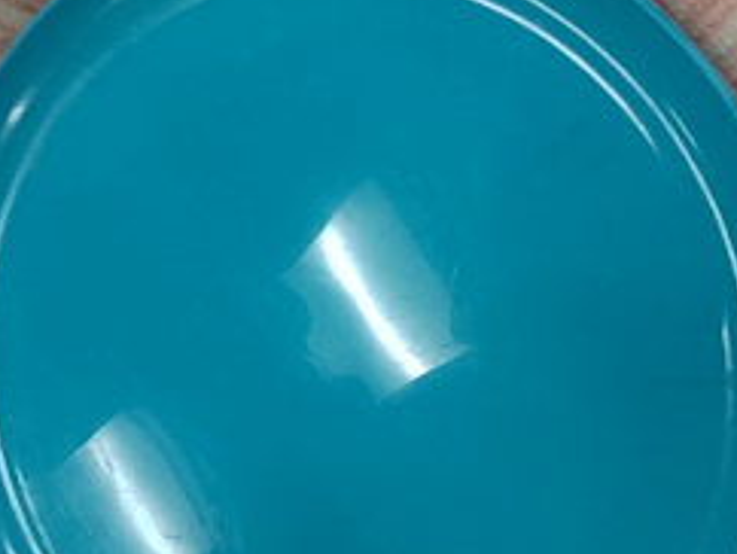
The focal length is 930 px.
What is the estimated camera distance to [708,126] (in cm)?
14.4

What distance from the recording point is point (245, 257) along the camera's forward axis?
0.181 m

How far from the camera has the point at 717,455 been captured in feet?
0.485

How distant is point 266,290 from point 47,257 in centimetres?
5.2

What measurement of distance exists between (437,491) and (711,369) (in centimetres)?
5.2

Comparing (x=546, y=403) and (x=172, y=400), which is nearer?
(x=546, y=403)

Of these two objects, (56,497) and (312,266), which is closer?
(312,266)

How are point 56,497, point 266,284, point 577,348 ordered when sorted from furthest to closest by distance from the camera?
point 56,497, point 266,284, point 577,348

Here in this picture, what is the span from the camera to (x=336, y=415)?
175 mm

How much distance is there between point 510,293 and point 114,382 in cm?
8.5

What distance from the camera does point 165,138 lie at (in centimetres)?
18.6

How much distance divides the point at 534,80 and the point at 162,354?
0.090 m

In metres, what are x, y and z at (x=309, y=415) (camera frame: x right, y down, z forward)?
(-0.011, 0.026, 0.177)

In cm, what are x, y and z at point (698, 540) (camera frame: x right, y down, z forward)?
(5.3, 4.2, 14.9)

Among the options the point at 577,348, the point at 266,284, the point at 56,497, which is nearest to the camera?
the point at 577,348

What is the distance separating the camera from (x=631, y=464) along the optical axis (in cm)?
15.4

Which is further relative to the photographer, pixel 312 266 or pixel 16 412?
pixel 16 412

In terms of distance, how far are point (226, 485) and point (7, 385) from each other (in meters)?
0.056

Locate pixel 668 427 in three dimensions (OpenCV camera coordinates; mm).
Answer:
(49, 25, 151)

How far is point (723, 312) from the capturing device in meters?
0.147

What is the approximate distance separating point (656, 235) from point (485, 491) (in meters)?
0.053

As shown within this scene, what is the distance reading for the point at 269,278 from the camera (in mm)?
179

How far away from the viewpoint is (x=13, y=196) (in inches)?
7.82
